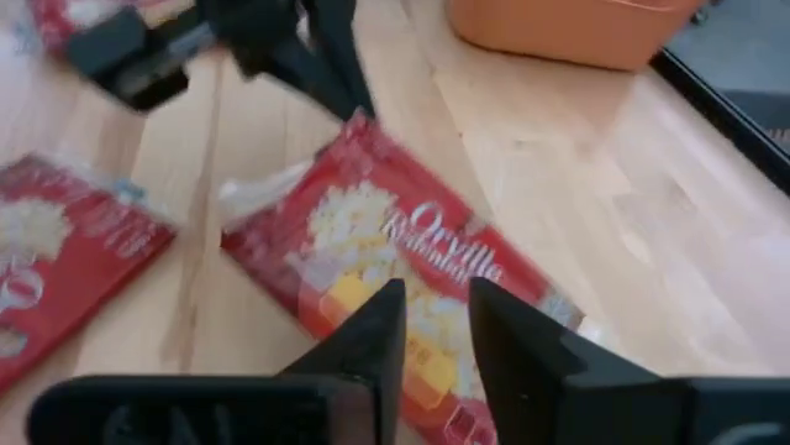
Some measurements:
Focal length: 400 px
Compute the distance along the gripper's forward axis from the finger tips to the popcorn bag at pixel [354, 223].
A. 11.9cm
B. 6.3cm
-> B
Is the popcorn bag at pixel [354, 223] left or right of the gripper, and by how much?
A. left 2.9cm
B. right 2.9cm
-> A
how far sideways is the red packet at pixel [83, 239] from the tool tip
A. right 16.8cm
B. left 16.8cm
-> B
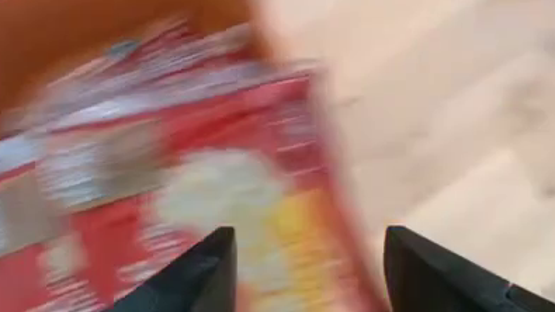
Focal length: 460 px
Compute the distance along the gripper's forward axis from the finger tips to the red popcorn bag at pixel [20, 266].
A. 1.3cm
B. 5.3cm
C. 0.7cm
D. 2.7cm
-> B
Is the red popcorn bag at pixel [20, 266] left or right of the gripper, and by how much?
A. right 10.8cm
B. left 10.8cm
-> B
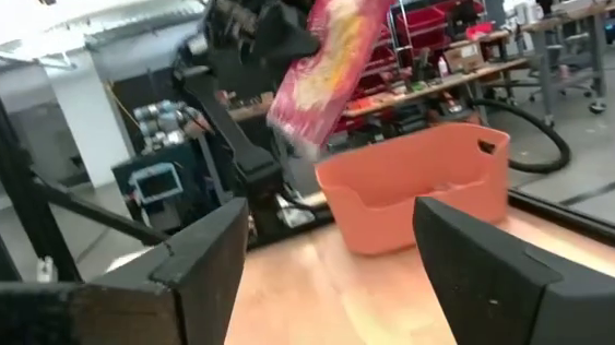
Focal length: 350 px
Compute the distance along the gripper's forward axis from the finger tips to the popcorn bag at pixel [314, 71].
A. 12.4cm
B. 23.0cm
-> B
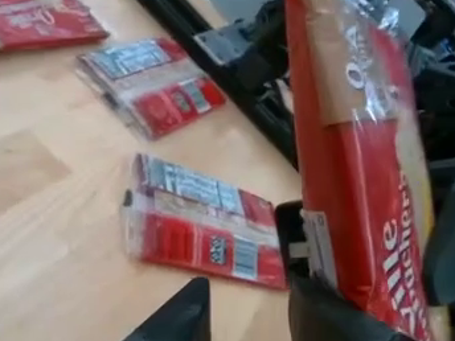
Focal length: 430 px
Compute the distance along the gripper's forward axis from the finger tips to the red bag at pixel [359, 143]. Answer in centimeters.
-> 0.6cm.
